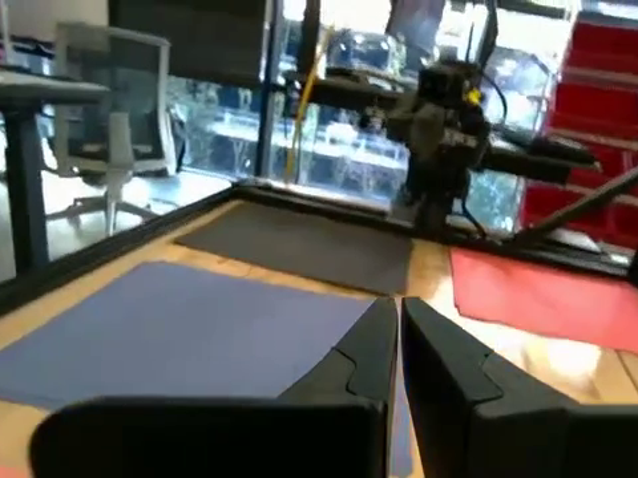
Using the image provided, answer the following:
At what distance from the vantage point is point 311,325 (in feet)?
1.431

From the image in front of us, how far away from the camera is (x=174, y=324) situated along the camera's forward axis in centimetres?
41.0

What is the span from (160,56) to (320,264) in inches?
78.37

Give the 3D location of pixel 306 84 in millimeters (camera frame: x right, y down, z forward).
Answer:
(-28, -378, 1063)

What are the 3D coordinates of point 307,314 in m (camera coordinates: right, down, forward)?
(-0.011, 0.080, 0.458)

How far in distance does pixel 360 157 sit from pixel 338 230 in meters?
2.794

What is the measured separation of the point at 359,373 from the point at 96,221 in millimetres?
2679

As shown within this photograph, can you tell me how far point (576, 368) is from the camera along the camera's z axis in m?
0.426

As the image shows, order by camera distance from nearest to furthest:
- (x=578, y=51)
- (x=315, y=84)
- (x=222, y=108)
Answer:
(x=315, y=84) < (x=578, y=51) < (x=222, y=108)

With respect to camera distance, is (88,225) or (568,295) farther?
(88,225)

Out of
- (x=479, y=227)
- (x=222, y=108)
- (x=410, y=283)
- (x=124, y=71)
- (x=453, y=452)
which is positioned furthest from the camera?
(x=222, y=108)

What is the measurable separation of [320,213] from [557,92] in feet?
9.078

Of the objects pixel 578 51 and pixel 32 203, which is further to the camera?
pixel 578 51

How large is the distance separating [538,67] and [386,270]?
317.8cm

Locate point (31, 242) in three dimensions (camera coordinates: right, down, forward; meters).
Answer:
(-0.810, 0.010, 1.292)

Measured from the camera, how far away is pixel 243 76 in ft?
10.786

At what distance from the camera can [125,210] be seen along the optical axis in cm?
249.0

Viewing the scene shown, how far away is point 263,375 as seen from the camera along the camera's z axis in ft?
1.170

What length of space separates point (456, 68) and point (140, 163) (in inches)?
78.89

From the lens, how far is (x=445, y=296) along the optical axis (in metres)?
0.549

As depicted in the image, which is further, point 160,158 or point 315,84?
point 160,158

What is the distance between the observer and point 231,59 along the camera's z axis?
10.618 ft

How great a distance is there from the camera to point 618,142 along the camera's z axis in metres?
2.619
